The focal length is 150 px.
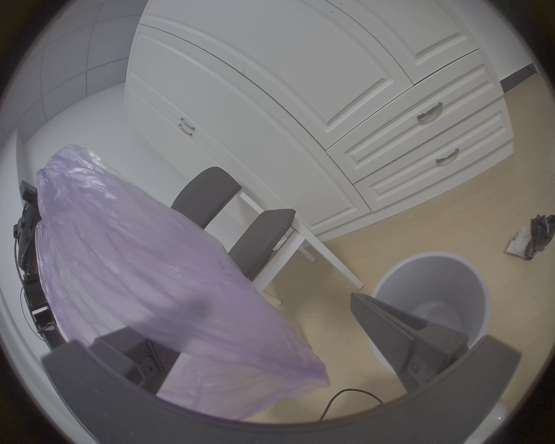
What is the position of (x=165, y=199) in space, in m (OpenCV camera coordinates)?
(-0.771, -0.163, 0.880)

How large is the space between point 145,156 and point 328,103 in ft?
4.003

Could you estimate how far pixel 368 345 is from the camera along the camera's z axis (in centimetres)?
34.6

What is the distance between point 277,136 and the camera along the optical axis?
55.8 cm

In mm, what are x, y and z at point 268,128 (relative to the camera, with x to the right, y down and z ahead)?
(-34, -380, 546)

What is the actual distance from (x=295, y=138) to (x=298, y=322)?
81.5 centimetres

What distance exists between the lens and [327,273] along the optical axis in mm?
729

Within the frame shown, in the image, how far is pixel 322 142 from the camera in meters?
0.517

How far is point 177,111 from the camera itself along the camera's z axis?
1.942ft

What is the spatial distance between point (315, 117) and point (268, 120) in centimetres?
18.4

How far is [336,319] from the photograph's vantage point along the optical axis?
0.505 m

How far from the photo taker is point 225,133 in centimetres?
62.1

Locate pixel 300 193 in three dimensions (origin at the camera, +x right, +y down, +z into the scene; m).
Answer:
(0.115, -0.142, 0.727)

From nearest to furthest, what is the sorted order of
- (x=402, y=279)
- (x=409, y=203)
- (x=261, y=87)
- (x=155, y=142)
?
(x=402, y=279), (x=261, y=87), (x=409, y=203), (x=155, y=142)

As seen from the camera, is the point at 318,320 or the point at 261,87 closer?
the point at 261,87

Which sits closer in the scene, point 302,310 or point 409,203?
point 409,203

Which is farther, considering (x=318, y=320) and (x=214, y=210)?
(x=214, y=210)

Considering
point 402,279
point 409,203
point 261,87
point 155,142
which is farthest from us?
point 155,142

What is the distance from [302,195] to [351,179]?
24.7 cm

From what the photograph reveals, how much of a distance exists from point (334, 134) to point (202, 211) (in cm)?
64.6

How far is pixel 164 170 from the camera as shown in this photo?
34.92 inches

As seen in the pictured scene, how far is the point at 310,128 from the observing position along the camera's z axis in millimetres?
493

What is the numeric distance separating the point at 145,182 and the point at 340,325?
1.379 meters
